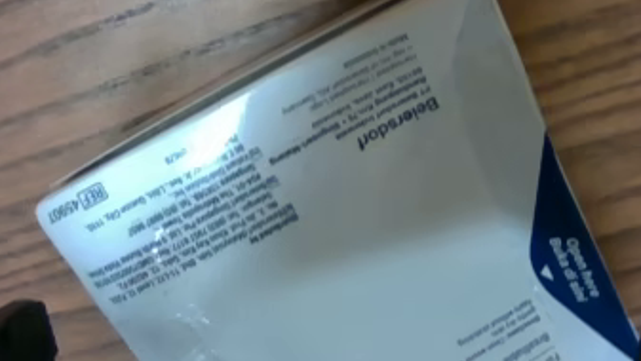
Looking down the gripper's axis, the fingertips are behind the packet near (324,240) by 0.010 meters.
